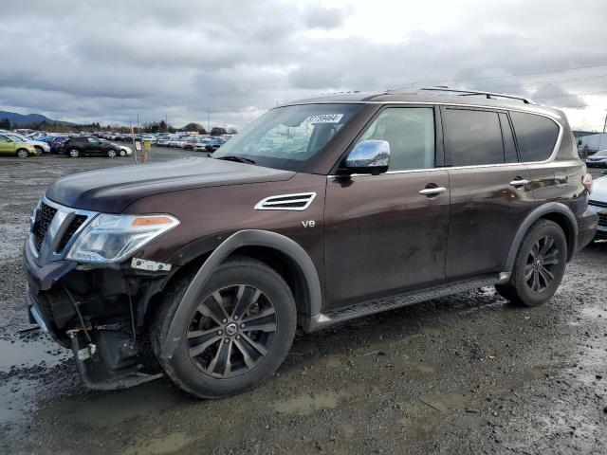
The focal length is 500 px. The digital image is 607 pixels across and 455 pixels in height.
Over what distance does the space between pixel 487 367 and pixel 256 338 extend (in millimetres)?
1740

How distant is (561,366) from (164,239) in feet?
9.94

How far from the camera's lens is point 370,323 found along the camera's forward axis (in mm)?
4469

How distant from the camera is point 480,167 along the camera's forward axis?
167 inches

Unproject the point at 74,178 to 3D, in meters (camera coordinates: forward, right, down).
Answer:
(3.38, -1.55, -0.33)

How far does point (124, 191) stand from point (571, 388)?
319cm

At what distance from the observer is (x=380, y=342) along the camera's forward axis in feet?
13.4

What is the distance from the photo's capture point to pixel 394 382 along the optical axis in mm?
3430

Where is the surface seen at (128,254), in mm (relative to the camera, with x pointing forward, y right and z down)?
(2691, -942, 145)

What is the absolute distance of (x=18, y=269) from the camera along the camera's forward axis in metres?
5.99

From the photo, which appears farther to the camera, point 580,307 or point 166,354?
point 580,307

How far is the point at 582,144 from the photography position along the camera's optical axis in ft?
199

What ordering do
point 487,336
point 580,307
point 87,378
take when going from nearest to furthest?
point 87,378, point 487,336, point 580,307

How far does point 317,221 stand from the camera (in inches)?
129

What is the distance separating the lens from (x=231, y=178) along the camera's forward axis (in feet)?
10.4

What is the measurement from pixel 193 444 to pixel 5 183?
56.3ft

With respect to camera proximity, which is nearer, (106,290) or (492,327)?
(106,290)

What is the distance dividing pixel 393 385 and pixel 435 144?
75.4 inches

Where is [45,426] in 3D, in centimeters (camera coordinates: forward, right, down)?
(285, -147, 113)

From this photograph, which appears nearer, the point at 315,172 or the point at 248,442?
the point at 248,442

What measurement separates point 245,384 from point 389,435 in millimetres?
946

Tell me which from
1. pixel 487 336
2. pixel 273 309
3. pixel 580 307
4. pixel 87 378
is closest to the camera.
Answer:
pixel 87 378

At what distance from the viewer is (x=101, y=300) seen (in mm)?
2824
